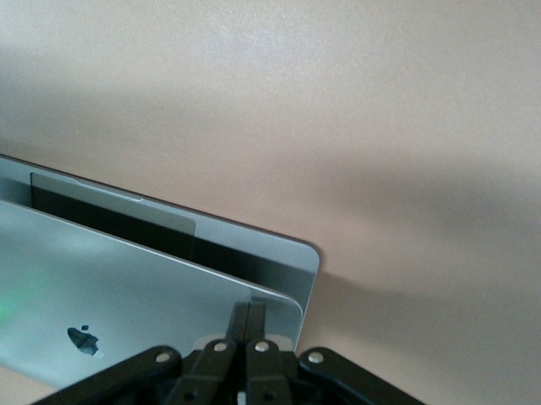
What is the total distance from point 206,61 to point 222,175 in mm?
69

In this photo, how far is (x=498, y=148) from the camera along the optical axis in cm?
16.8

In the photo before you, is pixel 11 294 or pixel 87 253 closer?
pixel 87 253

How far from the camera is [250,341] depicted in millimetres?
124

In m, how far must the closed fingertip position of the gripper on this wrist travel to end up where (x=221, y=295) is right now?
0.02

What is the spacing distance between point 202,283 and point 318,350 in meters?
0.08

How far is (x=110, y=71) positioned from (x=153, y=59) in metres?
0.03

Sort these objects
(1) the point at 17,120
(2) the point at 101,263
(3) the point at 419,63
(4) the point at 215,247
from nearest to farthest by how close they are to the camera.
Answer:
(3) the point at 419,63
(2) the point at 101,263
(4) the point at 215,247
(1) the point at 17,120

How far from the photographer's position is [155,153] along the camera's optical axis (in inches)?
8.54

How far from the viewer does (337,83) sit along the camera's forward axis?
17.9 centimetres

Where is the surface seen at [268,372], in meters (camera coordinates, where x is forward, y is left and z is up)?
(0.099, 0.001, -0.051)

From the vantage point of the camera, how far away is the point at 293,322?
0.550 ft

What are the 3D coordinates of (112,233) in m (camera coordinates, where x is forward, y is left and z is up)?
(0.235, 0.115, -0.021)

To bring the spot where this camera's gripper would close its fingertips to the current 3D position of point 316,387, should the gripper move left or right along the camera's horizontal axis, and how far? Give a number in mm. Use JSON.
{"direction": "right", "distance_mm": 25}

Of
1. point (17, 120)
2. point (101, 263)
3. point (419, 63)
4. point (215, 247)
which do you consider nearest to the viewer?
point (419, 63)

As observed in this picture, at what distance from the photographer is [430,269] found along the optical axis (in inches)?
7.63

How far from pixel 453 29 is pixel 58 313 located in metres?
0.28

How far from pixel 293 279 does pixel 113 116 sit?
161mm

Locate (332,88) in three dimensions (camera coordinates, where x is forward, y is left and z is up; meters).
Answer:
(0.180, -0.033, 0.064)

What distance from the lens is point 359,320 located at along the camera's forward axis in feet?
0.70

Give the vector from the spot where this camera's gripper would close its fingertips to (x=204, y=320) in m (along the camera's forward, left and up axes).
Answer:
(0.018, 0.027, -0.005)

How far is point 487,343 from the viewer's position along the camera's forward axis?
19.8cm

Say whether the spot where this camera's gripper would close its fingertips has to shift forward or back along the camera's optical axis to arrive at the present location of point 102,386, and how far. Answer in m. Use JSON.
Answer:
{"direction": "back", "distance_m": 0.070}

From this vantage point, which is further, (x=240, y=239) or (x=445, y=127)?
(x=240, y=239)

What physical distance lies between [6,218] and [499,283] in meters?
0.30

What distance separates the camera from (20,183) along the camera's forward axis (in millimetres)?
246
